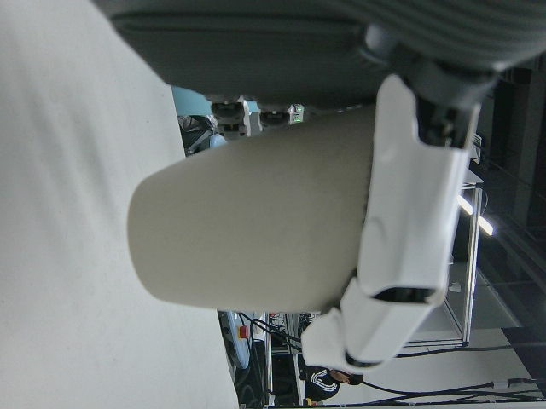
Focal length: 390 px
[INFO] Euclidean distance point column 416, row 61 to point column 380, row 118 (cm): 1.3
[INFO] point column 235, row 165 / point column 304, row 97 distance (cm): 3.1
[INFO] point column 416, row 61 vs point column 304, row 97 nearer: point column 416, row 61
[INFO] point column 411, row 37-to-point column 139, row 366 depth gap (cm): 28.0
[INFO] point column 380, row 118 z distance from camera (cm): 8.2
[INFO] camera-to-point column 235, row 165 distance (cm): 11.8
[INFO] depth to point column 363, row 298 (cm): 9.2
